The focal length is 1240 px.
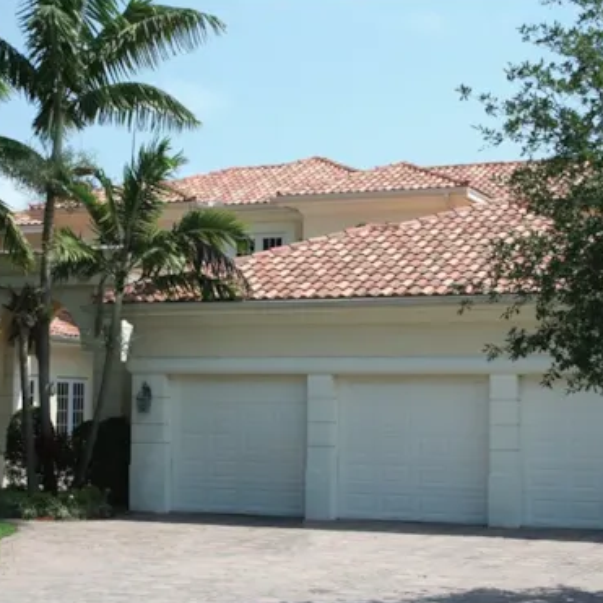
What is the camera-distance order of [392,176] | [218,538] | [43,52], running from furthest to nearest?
1. [392,176]
2. [43,52]
3. [218,538]

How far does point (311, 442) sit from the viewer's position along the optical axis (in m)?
20.1

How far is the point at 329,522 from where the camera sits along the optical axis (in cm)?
1963

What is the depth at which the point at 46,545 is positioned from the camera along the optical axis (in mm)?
16630

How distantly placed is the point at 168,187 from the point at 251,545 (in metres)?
7.26

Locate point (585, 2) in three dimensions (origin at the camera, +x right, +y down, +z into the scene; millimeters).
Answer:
(2618, -2756, 11577)

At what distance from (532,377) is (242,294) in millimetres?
4856

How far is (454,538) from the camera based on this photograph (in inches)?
699

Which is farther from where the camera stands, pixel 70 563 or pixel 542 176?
pixel 70 563

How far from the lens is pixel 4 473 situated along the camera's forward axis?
982 inches

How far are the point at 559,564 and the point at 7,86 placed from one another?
1235 centimetres

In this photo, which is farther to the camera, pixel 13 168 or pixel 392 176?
pixel 392 176

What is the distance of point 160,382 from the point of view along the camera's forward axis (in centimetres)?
2096

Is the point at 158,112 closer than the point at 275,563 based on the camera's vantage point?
No

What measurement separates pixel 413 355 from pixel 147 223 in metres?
5.11

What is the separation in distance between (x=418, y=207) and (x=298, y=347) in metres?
11.8

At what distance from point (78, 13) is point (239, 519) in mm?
8928

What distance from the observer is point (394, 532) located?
18.5 m

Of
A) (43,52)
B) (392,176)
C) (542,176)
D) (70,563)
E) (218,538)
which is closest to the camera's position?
(542,176)

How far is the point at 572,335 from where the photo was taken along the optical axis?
449 inches

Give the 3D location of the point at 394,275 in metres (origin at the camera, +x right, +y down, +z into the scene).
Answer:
(1.51, -0.43, 20.37)

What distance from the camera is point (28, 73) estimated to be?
20955 millimetres

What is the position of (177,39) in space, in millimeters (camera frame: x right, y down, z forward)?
(-2133, -4517, 21333)
